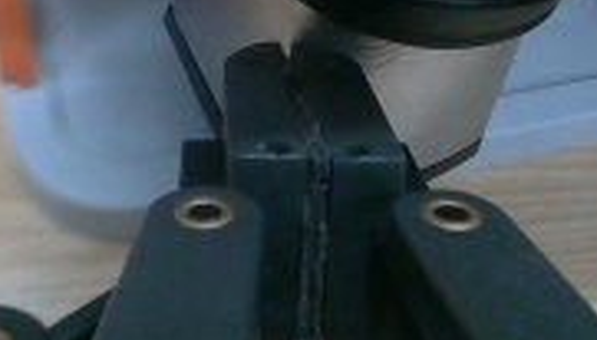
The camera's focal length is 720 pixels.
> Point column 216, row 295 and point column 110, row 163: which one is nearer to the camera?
Point column 216, row 295 is the nearer one.
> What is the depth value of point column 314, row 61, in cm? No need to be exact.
Point column 314, row 61 sits about 10 centimetres away.
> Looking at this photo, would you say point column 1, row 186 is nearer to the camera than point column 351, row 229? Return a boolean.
False
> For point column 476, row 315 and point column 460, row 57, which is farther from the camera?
That's point column 460, row 57.
